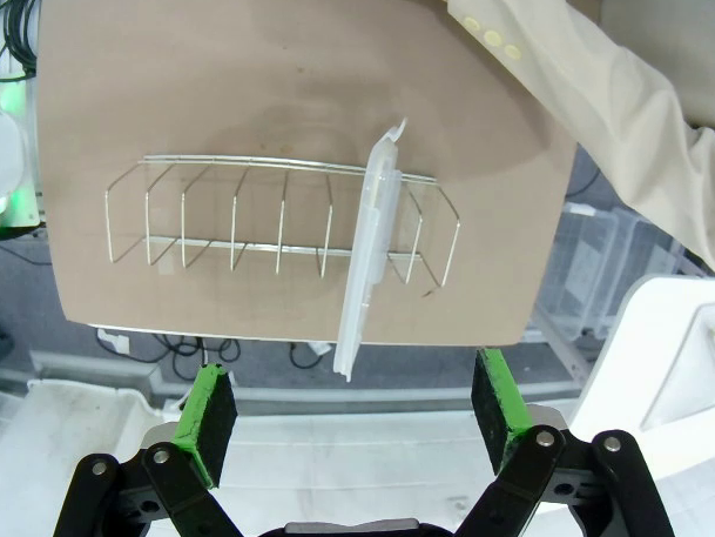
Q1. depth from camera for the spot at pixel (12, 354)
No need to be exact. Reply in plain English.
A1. Close to 1.5 m.

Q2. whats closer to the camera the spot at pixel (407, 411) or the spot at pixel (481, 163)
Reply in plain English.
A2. The spot at pixel (481, 163) sits closer.

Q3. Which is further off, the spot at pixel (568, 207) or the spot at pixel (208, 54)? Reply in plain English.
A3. The spot at pixel (568, 207) is deeper.

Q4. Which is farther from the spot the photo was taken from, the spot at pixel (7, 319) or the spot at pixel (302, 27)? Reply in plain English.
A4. Farther: the spot at pixel (7, 319)

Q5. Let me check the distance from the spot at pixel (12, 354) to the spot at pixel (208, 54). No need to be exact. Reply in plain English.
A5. roughly 2.0 m

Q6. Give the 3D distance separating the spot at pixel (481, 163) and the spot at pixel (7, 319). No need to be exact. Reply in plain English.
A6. That's roughly 2.0 m.

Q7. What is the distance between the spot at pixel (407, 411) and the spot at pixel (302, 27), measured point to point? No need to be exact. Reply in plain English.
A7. My estimate is 1.7 m.

